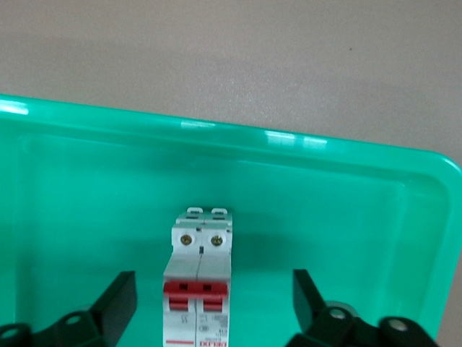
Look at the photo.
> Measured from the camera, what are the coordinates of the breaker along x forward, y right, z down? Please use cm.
(14.2, -1.7, 5.3)
